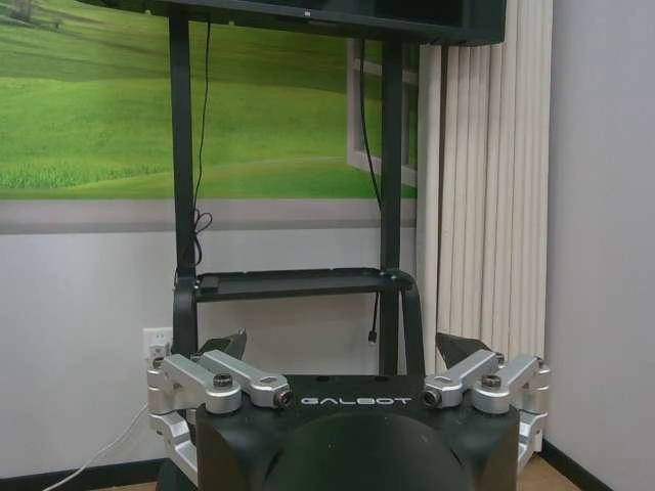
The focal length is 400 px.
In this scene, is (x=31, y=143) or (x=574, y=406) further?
(x=574, y=406)

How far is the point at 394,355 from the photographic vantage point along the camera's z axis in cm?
109.2

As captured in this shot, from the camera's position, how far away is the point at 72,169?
0.991 metres

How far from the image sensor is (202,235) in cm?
107.6

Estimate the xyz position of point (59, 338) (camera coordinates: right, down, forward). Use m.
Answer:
(-0.678, 0.232, 1.028)

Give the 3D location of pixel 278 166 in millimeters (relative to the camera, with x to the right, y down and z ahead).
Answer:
(-118, -226, 1097)

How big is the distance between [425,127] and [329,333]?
0.638 meters

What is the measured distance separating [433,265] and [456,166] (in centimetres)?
26.9

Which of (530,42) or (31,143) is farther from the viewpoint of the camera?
(530,42)

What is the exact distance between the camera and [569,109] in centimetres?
107.5

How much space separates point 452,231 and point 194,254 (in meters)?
0.659

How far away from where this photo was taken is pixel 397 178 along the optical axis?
1042 mm

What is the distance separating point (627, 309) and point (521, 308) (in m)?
0.247

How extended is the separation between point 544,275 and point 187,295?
0.964 meters

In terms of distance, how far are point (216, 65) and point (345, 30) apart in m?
0.355

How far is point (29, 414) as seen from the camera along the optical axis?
1.033 meters

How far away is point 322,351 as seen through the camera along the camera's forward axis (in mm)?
1180

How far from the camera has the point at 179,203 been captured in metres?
0.919

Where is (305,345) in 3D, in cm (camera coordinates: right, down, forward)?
(-4.8, 28.1, 116.6)

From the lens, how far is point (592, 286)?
3.389ft

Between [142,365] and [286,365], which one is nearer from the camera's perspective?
[142,365]
